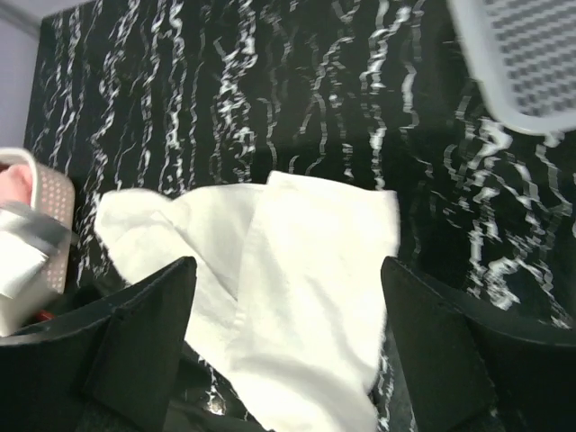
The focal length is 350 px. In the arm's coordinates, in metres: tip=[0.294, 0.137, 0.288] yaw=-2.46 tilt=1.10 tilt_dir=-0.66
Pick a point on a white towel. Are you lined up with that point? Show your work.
White towel: pixel (289, 314)
Going straight down, the gripper lands at: (388, 277)
Error right in the picture ≈ -0.123 m
Error up in the picture ≈ -0.044 m
Picture right, in the arm's axes = (cos(yaw), sin(yaw)) = (cos(-2.46), sin(-2.46)) = (-0.777, -0.630)
Picture up, in the arm's axes = (-sin(yaw), cos(yaw)) = (0.630, -0.777)
Move = error right × picture right + error up × picture up = -0.123 × (-0.777, -0.630) + (-0.044) × (0.630, -0.777) = (0.068, 0.112) m
Goal = tip + move = (0.294, 0.137) + (0.068, 0.112) = (0.362, 0.249) m
Distance to move = √(0.068² + 0.112²) = 0.131 m
Lined up (within 0.02 m)? 0.131 ≥ 0.02, so no
